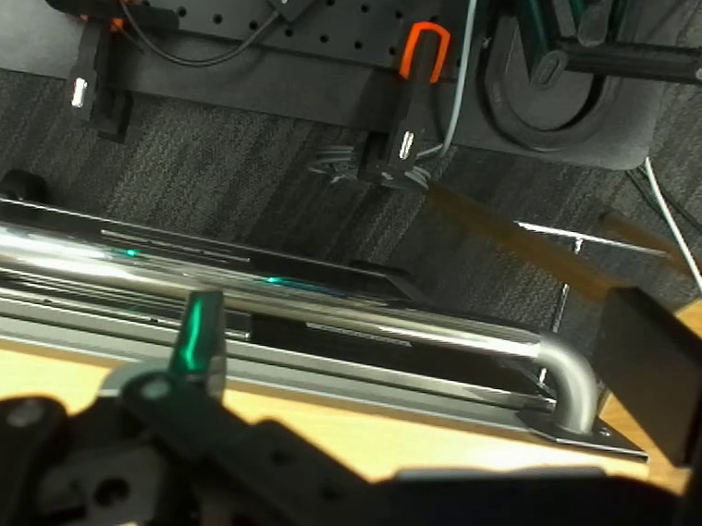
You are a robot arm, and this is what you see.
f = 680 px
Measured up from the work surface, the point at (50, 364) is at 0 cm.
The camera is 38 cm above the work surface.
